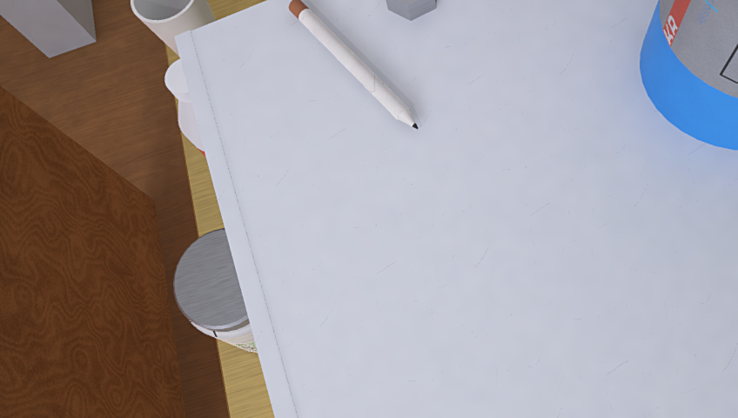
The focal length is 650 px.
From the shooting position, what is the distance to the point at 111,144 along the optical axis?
1458 millimetres

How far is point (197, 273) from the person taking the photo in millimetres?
483

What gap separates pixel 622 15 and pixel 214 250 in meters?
0.320

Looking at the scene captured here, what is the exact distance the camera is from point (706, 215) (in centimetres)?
27.8

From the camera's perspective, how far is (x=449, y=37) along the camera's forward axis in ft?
1.089

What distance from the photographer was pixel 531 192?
29.5cm

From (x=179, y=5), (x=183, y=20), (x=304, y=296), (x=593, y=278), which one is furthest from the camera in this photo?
(x=179, y=5)

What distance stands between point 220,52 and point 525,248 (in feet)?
0.640

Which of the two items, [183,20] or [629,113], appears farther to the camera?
[183,20]

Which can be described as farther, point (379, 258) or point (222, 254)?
point (222, 254)

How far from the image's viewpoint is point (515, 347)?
0.895 feet

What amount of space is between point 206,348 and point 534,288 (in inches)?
42.17

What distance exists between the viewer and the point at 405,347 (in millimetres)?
281

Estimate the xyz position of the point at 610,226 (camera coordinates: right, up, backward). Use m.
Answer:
(0.106, -0.008, -0.283)

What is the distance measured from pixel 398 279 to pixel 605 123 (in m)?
0.121

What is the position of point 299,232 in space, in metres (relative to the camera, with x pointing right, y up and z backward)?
(-0.033, -0.011, -0.309)

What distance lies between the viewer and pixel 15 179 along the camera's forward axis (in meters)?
0.916

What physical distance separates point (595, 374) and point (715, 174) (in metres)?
0.104

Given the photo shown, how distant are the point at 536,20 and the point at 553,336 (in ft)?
0.521

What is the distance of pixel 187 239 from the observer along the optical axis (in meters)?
1.340

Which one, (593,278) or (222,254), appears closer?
(593,278)

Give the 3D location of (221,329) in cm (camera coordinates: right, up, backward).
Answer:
(-10.7, -8.7, -46.8)

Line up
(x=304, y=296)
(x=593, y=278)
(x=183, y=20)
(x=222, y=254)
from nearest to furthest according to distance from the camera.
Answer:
(x=593, y=278), (x=304, y=296), (x=222, y=254), (x=183, y=20)
